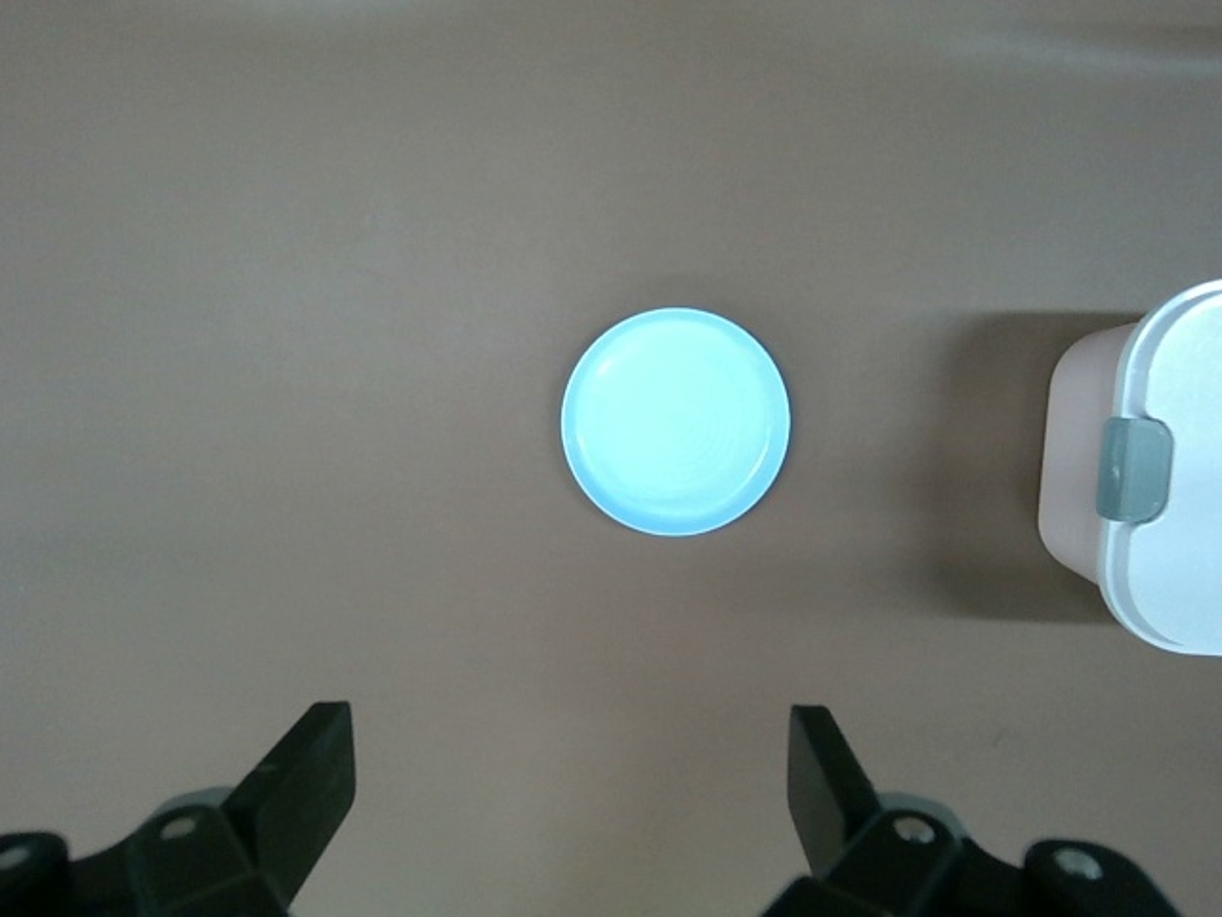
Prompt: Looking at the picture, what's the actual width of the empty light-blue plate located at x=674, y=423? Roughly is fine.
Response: 0.19 metres

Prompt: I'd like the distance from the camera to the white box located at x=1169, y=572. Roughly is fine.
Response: 0.46 metres

